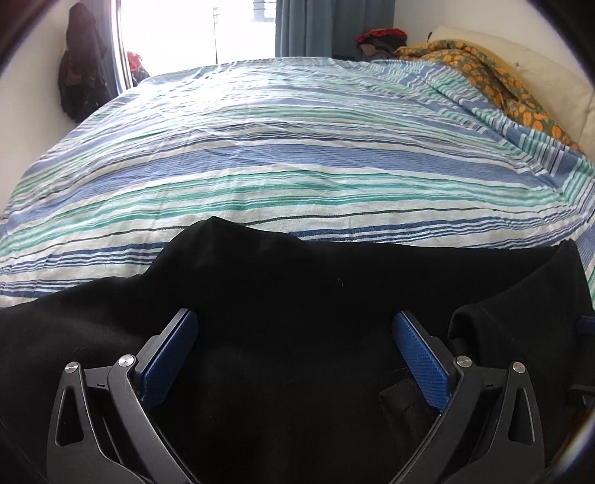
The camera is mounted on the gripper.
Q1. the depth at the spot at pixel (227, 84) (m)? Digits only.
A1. 0.555

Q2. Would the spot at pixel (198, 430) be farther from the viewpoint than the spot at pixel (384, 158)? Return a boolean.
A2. false

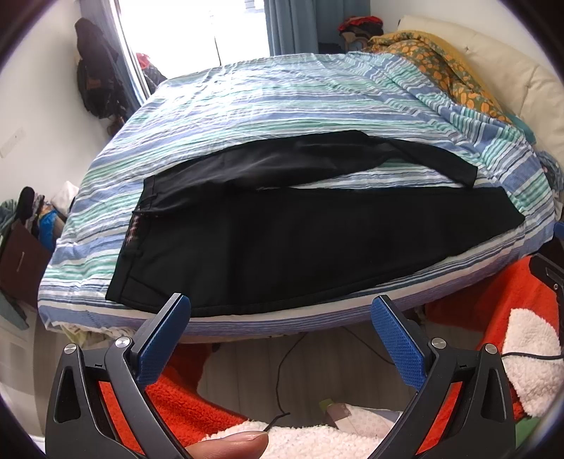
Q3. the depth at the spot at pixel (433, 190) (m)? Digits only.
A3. 0.379

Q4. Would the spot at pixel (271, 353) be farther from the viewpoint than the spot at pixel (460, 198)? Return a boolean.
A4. true

